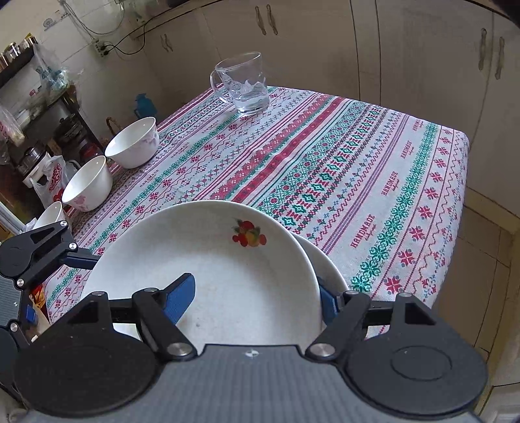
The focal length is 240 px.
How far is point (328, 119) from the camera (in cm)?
32.6
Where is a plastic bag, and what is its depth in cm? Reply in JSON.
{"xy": [58, 172], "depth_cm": 100.1}
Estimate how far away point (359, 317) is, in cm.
7.4
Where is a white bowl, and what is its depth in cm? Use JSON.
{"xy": [136, 144], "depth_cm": 34.8}
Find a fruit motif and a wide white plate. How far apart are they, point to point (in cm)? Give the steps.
Fruit motif: at (248, 235), depth ≈ 16.5 cm
Wide white plate: at (255, 295), depth ≈ 15.0 cm
Difference across the image ≈ 3.8 cm
Depth difference = 16.5 − 15.0 = 1.5 cm
Total distance = √(difference across the image² + depth difference²) = √(3.8² + 1.5²) = 4.1 cm
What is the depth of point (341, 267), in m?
0.194
